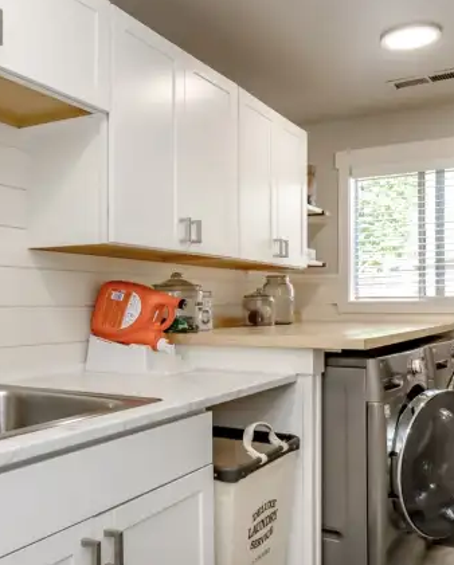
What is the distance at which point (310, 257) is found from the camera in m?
3.63

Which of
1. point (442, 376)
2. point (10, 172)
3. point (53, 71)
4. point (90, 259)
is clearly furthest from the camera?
point (442, 376)

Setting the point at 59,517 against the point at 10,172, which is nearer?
the point at 59,517

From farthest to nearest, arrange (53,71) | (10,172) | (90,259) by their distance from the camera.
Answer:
1. (90,259)
2. (10,172)
3. (53,71)

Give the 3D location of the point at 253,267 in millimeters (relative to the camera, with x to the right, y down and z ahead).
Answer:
(123, -66, 3431)

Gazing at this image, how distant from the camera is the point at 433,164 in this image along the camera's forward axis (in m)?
4.07

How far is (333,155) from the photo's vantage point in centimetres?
434

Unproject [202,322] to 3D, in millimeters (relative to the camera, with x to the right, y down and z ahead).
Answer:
(-104, 168, 2836)

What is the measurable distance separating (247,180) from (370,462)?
1233mm

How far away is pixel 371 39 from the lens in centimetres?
311

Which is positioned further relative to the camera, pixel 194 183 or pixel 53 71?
pixel 194 183

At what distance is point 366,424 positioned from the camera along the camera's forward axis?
2.37 m

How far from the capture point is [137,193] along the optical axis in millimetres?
2153

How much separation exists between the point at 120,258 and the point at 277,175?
90 cm

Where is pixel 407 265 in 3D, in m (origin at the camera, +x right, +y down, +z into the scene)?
(1.03, -0.09, 4.14)

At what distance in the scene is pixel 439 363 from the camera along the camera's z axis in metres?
3.23

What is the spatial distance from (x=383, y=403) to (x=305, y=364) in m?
0.31

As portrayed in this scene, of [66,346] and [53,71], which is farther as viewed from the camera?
[66,346]

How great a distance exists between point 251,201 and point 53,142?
1024 millimetres

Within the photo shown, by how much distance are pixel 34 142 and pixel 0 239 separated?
12.7 inches

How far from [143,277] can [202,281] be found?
0.53 metres

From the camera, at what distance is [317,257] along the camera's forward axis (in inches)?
171

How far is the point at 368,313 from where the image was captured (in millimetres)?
4192
